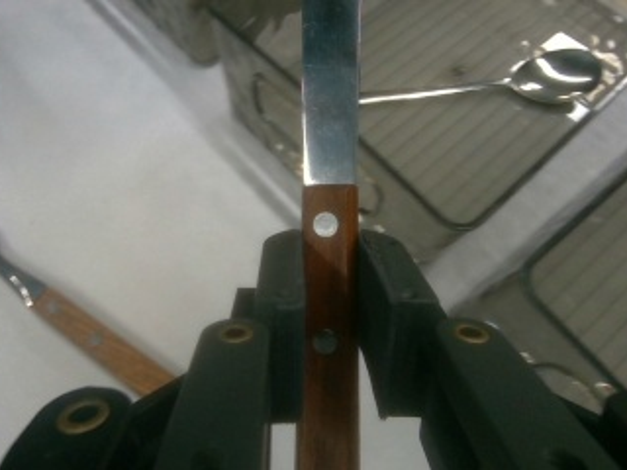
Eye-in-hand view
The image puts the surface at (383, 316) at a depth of 0.074 metres.
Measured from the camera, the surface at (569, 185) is 0.254 metres away.
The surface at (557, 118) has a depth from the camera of 0.269 metres.
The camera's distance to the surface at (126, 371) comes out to 0.192 metres.
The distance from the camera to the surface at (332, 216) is 0.084 metres.
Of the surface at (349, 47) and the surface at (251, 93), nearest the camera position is the surface at (349, 47).
